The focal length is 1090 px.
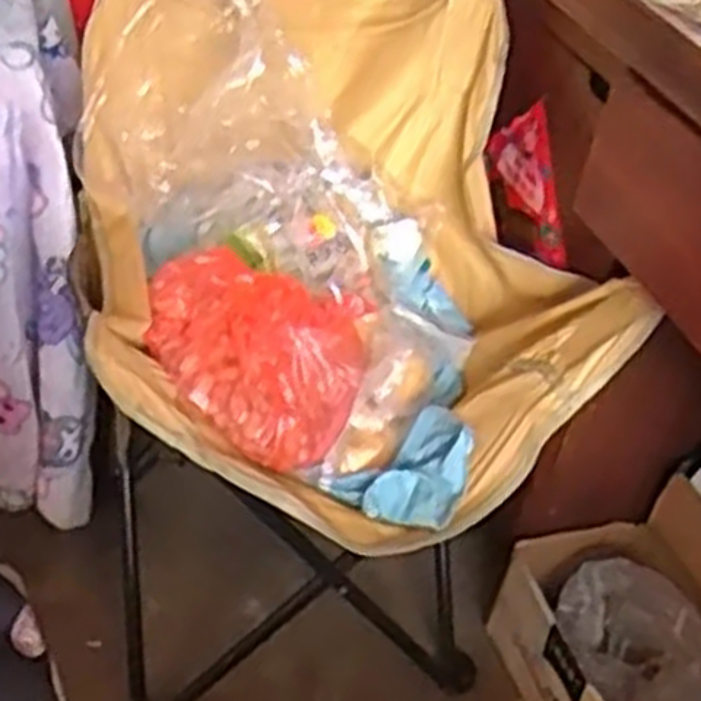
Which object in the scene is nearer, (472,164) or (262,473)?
(262,473)

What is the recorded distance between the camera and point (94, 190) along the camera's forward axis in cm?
99.4

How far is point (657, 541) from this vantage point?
1211 millimetres

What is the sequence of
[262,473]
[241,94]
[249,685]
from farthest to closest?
1. [249,685]
2. [241,94]
3. [262,473]

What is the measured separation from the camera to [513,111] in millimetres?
1160

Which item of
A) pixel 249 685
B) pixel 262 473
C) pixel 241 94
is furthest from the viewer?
pixel 249 685

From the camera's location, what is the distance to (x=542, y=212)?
111.1 centimetres

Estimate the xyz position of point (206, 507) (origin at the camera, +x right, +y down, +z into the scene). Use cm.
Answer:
(-17.2, 18.7, 129.8)

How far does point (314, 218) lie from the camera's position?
40.85 inches

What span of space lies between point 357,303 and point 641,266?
283 millimetres

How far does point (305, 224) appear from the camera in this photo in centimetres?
103.1

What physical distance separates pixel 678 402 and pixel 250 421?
0.530 meters

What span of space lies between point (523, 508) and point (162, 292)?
0.529m

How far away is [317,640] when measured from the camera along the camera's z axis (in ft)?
3.945

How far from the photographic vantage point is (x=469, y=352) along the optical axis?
108.6cm

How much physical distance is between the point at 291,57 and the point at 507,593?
24.49 inches

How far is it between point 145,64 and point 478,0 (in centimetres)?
33.3

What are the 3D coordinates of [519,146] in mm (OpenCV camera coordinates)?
(176, -212, 1143)

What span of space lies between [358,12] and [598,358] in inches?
18.82

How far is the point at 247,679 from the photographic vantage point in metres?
1.158

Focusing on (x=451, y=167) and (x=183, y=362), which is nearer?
(x=183, y=362)

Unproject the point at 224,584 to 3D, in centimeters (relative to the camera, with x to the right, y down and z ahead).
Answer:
(-14.8, 27.3, 126.8)

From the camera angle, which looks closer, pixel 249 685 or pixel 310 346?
pixel 310 346
